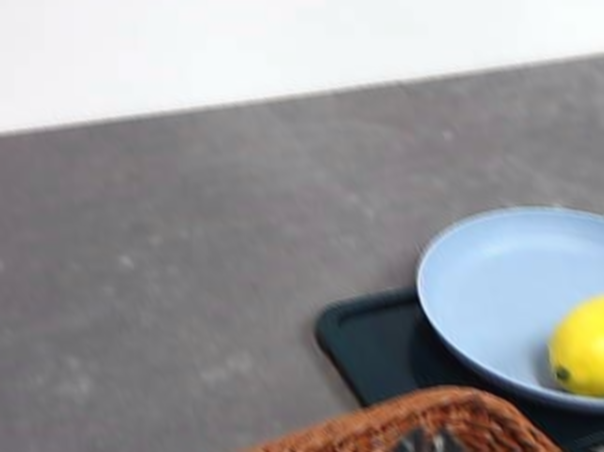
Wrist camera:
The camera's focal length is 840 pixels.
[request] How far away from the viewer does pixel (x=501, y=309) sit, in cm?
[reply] About 54.6 cm.
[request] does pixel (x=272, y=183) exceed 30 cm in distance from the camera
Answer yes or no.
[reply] Yes.
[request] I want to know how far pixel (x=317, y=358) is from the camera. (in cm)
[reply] About 50.7 cm.
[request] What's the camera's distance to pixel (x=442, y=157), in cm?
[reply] About 74.4 cm.
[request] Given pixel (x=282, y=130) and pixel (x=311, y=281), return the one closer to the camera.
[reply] Pixel (x=311, y=281).
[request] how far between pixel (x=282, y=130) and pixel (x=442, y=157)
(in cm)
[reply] About 14.9 cm.
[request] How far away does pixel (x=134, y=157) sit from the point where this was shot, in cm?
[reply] About 72.6 cm.
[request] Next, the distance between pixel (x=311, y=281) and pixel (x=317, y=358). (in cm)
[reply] About 8.2 cm.
